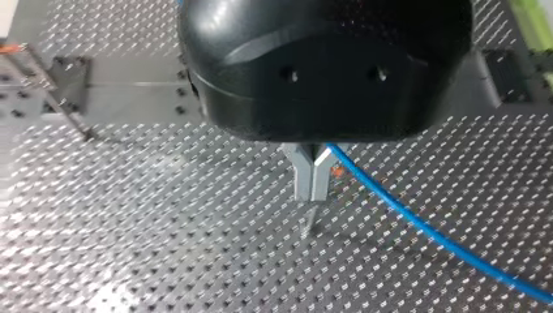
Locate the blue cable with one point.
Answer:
(423, 228)

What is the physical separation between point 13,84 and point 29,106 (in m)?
0.05

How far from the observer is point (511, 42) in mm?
624

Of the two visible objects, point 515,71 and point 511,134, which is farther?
point 515,71

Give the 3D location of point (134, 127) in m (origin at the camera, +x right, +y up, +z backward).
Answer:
(-0.193, 0.055, -0.525)

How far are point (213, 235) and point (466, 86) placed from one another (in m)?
0.42

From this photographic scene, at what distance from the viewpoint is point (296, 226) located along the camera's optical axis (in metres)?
0.47

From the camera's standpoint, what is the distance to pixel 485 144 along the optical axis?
0.54m

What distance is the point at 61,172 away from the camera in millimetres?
492

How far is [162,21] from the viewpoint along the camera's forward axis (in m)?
0.61

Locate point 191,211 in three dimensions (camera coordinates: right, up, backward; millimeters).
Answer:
(-108, -52, -476)

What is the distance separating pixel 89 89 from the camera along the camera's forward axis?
548 millimetres

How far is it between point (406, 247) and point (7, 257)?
449 millimetres

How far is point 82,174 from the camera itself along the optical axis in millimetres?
492

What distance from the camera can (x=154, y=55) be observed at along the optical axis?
57.9 cm

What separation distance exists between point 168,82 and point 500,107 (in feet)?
1.54
